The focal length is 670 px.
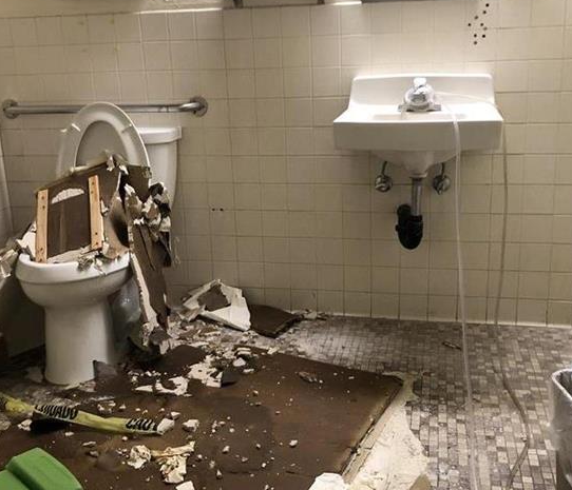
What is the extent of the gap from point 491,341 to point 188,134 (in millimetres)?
1426

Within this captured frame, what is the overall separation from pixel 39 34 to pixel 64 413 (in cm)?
156

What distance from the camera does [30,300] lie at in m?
2.43

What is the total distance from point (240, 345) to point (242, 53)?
3.66 feet

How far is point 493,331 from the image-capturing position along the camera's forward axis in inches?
102

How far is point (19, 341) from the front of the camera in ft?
8.23

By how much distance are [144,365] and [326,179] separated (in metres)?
0.99

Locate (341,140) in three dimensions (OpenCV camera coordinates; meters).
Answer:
(0.18, -0.33, 2.14)

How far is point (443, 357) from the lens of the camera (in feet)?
7.90

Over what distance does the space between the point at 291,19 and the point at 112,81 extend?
78cm

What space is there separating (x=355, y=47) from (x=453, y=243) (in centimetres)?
84

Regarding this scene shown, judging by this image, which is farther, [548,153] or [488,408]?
[548,153]

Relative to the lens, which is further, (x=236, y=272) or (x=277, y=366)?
(x=236, y=272)

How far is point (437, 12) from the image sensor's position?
2390 millimetres

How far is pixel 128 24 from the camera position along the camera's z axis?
263cm

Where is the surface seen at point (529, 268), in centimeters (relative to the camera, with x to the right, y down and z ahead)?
(93, 9, 259)

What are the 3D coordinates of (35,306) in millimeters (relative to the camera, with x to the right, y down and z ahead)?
(-934, 228, 2499)

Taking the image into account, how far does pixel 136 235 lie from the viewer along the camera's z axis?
2.37 metres

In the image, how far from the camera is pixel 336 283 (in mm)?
2780

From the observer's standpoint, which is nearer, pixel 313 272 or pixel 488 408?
pixel 488 408

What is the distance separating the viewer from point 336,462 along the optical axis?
1.83m
